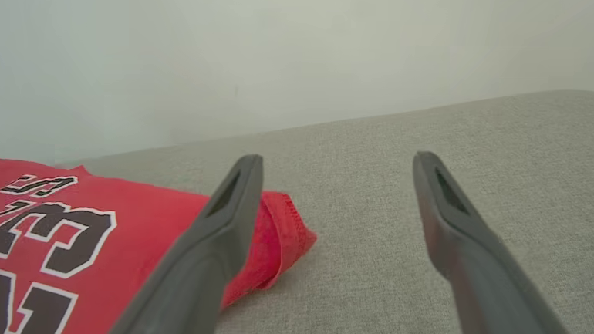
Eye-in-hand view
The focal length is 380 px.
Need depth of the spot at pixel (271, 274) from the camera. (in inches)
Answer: The depth is 8.7 in.
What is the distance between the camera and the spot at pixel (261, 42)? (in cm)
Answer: Approximately 56.4 cm.
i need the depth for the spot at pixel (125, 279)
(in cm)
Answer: Roughly 21.2 cm.
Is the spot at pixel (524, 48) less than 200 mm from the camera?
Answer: no
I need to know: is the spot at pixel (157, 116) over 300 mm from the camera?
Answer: yes
